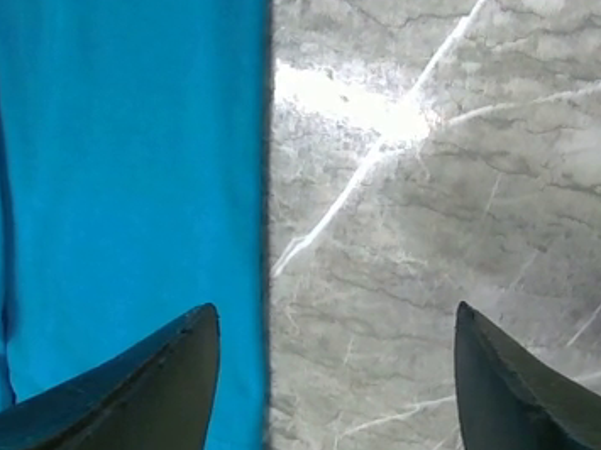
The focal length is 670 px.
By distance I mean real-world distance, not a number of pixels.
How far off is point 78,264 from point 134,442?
167 mm

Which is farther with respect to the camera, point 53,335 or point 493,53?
point 53,335

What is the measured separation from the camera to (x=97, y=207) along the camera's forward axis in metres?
0.239

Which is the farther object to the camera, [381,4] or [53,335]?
[53,335]

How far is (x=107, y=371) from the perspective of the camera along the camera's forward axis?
0.351ft

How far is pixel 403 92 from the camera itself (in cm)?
18.0

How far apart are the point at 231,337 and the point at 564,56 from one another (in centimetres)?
13.9

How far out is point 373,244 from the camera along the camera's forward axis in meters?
0.199

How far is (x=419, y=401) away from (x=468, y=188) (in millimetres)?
74

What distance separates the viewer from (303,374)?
0.747 feet

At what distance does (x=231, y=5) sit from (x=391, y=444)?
0.485 feet

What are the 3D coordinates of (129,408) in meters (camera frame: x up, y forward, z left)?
(-0.026, 0.095, 0.024)

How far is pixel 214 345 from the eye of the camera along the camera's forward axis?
0.146m

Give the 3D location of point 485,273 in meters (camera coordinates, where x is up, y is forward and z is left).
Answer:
(-0.014, 0.186, -0.053)

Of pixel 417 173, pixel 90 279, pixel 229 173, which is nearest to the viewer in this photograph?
pixel 417 173

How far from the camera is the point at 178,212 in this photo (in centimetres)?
22.4

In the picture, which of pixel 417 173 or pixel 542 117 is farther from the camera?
pixel 417 173

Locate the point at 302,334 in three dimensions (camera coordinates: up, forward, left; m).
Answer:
(-0.036, 0.222, -0.001)

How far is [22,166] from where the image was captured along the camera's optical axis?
0.249m

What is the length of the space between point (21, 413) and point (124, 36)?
0.488ft

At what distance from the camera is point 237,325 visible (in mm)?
228

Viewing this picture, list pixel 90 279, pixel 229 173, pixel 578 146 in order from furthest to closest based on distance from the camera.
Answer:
1. pixel 90 279
2. pixel 229 173
3. pixel 578 146
